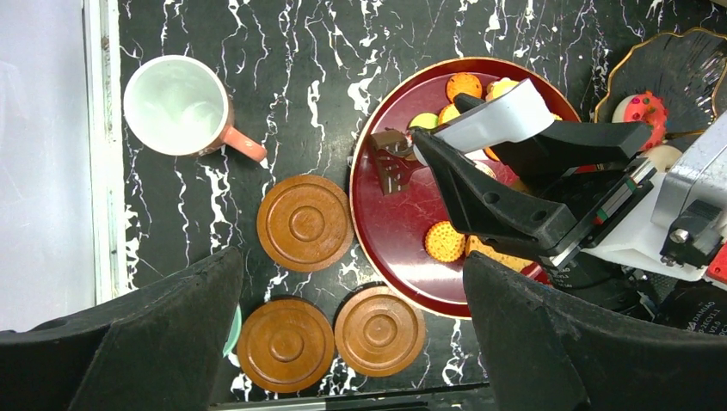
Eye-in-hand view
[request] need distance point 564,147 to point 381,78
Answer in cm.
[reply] I get 26.0 cm.
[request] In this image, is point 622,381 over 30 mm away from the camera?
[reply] Yes.
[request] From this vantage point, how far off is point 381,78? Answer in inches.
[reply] Roughly 17.0 in.
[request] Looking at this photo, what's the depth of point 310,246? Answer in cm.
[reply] Somewhere near 41.9 cm.
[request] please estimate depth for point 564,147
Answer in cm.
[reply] Roughly 21.8 cm from the viewpoint.
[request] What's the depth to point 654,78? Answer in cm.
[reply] 46.4 cm, roughly.
